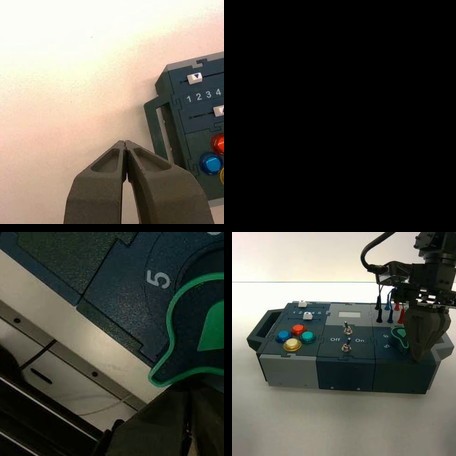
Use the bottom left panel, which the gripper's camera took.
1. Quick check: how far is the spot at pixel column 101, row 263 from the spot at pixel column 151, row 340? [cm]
The distance is about 4.1 centimeters.
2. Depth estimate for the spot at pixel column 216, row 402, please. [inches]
I'd estimate 3.9 inches.
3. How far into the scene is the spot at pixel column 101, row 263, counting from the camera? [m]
It's 0.125 meters away.
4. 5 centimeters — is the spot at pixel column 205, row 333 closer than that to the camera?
no
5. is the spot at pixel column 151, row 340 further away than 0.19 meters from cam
no
